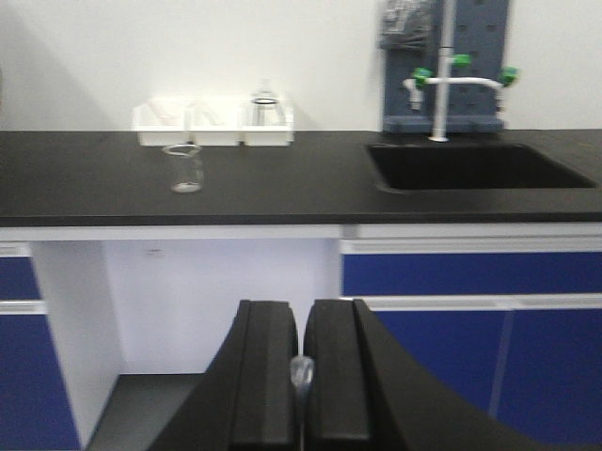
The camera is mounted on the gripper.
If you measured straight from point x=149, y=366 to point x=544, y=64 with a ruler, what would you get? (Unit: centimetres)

164.5 centimetres

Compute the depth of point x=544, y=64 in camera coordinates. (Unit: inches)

61.6 inches

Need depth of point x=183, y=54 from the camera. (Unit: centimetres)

151.8 centimetres

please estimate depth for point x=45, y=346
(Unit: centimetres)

106.9 centimetres

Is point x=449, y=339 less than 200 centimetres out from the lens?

yes

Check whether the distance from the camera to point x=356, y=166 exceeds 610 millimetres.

yes

